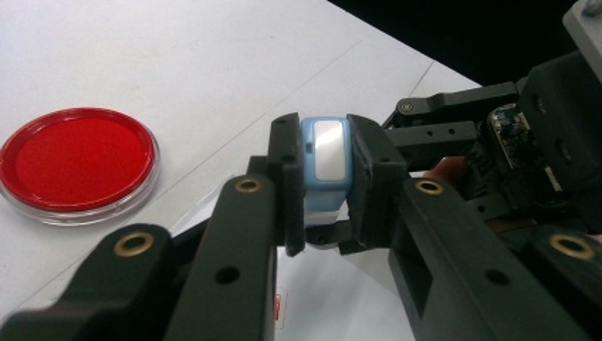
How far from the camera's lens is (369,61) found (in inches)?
14.54

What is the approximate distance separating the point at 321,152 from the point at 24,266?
0.516 ft

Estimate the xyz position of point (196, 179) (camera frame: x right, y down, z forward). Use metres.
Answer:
(-0.070, 0.006, 0.205)

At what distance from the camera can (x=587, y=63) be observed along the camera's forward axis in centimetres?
9.9

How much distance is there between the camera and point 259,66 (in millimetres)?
301

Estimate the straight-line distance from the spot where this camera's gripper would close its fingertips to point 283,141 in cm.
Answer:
1.5

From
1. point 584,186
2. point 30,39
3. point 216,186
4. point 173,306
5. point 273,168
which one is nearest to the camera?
point 173,306

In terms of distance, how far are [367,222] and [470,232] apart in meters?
0.031

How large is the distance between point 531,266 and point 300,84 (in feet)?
0.872

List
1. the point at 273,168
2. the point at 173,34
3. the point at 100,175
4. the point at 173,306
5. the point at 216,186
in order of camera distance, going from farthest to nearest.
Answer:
the point at 173,34, the point at 216,186, the point at 100,175, the point at 273,168, the point at 173,306

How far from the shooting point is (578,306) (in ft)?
0.175

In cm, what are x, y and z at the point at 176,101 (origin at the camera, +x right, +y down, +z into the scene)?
(-9.8, -5.5, 24.3)

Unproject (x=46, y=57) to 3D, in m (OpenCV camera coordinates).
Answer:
(-0.192, -0.085, 0.230)

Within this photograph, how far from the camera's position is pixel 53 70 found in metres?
0.225

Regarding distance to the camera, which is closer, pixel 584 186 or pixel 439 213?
pixel 439 213

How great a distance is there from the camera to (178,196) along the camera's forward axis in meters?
0.194

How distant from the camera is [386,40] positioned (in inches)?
16.50

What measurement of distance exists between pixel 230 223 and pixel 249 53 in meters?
0.279

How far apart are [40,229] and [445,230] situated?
0.634 feet

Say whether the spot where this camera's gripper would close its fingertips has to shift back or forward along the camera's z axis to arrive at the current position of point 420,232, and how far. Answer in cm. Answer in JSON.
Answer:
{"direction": "back", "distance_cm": 3.9}

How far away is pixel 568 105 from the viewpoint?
3.94 inches

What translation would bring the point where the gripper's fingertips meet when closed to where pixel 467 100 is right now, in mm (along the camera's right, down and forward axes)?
(74, -29, 37)

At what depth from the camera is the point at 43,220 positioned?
15.9 cm

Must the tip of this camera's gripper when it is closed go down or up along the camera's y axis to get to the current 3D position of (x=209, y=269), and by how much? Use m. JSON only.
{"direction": "down", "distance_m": 0.022}

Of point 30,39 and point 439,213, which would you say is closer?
point 439,213

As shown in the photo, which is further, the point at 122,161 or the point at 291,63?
the point at 291,63

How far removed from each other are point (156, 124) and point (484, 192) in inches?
8.33
